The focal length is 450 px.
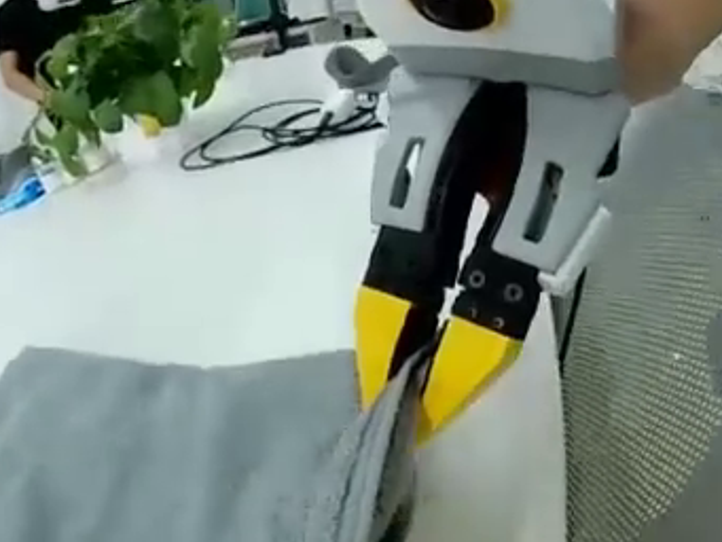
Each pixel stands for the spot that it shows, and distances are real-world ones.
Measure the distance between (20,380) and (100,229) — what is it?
278 millimetres

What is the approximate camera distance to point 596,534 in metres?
0.16

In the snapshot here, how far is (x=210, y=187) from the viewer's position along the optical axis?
528mm

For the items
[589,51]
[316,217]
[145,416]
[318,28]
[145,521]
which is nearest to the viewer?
[589,51]

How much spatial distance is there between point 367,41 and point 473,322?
1533 mm

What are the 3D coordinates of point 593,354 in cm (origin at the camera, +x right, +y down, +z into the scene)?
(13.8, 4.4, 23.7)

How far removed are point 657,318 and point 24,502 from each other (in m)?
0.37

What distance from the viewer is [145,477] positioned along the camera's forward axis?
0.646 ft

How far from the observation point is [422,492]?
0.640 ft

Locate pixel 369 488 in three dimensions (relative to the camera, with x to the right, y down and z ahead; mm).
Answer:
(2, 57, 108)

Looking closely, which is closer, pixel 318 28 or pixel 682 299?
pixel 682 299

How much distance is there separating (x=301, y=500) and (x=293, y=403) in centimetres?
6.0

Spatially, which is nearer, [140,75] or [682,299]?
[682,299]

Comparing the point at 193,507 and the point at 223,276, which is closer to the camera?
the point at 193,507

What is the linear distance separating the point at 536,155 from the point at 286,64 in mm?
1284

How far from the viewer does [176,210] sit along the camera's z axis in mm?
490

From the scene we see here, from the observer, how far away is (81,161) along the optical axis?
649 mm

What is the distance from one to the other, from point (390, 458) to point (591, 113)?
0.12 metres

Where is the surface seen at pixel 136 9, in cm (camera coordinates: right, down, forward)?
(-33.6, -43.2, 55.3)

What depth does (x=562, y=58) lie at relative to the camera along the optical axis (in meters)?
0.11

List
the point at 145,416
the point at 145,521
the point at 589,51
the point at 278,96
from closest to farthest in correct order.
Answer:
the point at 589,51
the point at 145,521
the point at 145,416
the point at 278,96

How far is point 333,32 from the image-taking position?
3038mm

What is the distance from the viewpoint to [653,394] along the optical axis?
0.18m
